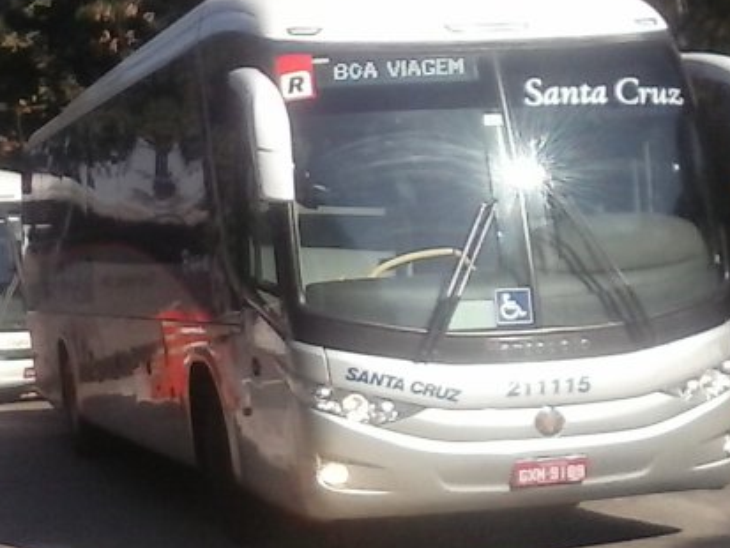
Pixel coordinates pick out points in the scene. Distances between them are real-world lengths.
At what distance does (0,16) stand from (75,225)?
1641 cm

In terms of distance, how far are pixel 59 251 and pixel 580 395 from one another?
328 inches

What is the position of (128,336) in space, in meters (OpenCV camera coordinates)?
(-1.75, 0.46, 14.65)

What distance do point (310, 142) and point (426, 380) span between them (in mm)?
1446

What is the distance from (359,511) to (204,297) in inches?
85.6

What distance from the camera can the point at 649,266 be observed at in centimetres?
1067

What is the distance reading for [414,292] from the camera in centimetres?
1032

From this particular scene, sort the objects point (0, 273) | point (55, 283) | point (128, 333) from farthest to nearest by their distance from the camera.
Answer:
1. point (0, 273)
2. point (55, 283)
3. point (128, 333)

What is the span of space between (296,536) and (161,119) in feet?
9.36

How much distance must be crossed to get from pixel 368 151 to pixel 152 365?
147 inches

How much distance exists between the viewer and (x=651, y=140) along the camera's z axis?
11.0m

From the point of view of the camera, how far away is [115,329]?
15203 millimetres

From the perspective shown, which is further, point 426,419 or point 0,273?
point 0,273

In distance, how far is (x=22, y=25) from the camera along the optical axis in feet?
105

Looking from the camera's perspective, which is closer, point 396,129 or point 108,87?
point 396,129

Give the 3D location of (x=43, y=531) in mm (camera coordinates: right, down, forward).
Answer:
(-2184, 1745, 13479)

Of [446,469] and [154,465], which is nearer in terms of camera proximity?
[446,469]

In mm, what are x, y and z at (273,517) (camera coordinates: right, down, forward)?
(-569, 1506, 12287)

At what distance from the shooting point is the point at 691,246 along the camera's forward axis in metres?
10.9

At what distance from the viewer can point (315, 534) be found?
40.7 ft

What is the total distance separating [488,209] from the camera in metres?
10.5

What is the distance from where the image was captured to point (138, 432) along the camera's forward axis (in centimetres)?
1471

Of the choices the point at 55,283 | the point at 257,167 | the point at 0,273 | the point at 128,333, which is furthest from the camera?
the point at 0,273
